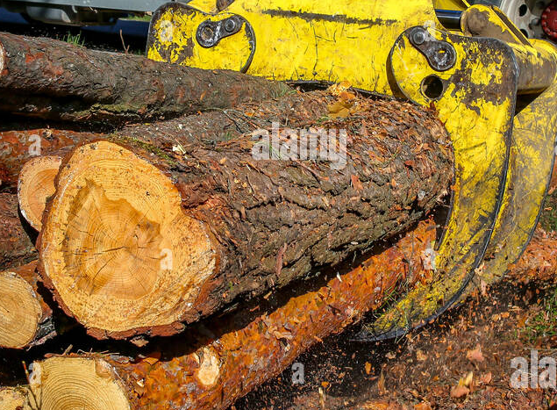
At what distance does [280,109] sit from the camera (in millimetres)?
3334

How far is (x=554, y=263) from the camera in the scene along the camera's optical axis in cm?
497

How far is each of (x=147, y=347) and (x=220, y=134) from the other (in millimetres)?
722

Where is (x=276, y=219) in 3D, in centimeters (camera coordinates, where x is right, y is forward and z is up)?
(0, 255, -4)

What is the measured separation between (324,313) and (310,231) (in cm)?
56

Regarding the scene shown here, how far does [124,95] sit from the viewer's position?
10.4ft

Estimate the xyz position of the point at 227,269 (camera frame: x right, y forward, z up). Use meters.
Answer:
(-0.13, 2.32, -0.16)

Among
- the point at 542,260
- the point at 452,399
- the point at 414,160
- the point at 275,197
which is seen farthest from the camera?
the point at 542,260

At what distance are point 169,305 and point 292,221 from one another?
506 mm

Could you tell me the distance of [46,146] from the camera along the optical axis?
121 inches

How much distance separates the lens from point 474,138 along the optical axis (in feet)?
11.8

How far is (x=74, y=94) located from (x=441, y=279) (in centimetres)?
168

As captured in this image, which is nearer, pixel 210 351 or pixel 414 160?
pixel 210 351

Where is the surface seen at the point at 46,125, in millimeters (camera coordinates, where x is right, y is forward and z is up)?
(-784, 3110, 267)

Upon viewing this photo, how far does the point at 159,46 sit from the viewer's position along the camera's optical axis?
4.22m

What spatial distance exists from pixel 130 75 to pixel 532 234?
2051mm

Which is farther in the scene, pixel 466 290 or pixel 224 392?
pixel 466 290

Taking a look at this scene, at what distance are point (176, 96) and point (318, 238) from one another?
0.93m

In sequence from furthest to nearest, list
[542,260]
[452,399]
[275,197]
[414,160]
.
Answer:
1. [542,260]
2. [452,399]
3. [414,160]
4. [275,197]

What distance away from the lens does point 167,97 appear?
3.34 metres

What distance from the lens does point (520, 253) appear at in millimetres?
4134

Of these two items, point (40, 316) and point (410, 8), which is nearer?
point (40, 316)

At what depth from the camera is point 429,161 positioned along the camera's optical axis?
11.2 ft
